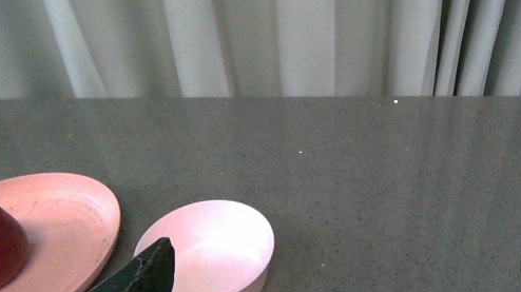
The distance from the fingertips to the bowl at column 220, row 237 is 34 centimetres.
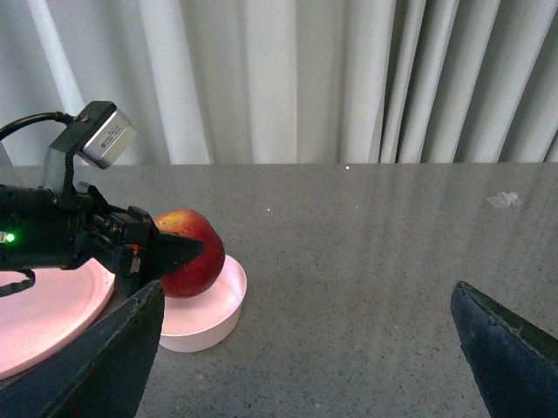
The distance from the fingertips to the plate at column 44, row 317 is 40 centimetres.
